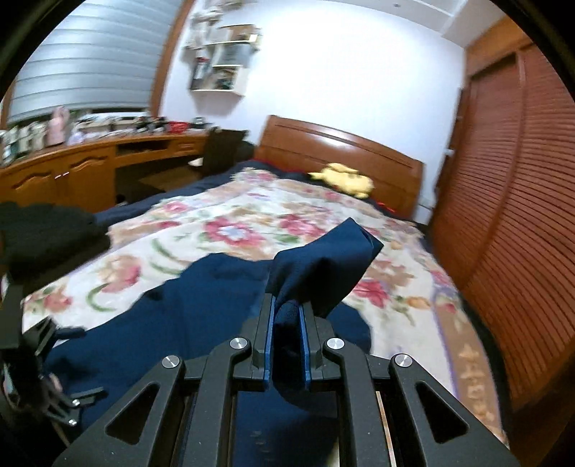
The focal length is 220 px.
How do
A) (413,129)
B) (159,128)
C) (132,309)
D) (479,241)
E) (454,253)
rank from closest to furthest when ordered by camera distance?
1. (132,309)
2. (479,241)
3. (454,253)
4. (159,128)
5. (413,129)

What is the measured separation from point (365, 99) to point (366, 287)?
5.110 feet

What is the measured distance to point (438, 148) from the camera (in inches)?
53.53

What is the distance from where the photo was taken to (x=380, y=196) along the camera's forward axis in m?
1.548

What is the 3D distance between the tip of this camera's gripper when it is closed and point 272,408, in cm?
19.3

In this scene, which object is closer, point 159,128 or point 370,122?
point 159,128

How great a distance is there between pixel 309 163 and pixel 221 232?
1200 millimetres

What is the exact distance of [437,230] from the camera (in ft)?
3.792

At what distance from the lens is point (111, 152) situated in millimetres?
830

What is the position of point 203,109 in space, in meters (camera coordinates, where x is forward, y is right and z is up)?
(1.746, -0.807, 1.318)

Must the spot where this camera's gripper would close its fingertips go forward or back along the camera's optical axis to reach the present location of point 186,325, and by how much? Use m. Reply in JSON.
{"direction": "forward", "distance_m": 0.176}

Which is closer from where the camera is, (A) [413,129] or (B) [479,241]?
(B) [479,241]

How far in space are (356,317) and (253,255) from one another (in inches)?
11.67

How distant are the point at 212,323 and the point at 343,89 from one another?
5.991 ft

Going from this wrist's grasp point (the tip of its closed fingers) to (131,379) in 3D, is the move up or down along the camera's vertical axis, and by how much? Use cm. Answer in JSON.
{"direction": "down", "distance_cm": 13.2}

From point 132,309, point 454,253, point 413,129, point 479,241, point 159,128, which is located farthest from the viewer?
point 413,129

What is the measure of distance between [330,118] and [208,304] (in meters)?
1.685

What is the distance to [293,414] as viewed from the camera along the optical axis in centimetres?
22.7

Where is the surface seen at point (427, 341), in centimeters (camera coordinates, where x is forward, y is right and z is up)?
(42.0, 32.3, -21.6)

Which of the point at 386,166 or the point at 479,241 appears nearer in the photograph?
the point at 479,241

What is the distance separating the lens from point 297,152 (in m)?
1.622

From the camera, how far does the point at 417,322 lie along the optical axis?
47.8 cm

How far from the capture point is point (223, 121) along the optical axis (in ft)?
5.777

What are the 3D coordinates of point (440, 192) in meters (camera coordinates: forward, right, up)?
(1.231, 1.011, 0.372)

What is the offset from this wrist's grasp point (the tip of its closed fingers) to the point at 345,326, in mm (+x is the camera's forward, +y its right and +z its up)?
(269, 106, -109)

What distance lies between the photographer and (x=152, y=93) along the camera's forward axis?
47.32 inches

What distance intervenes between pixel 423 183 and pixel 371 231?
3.103 feet
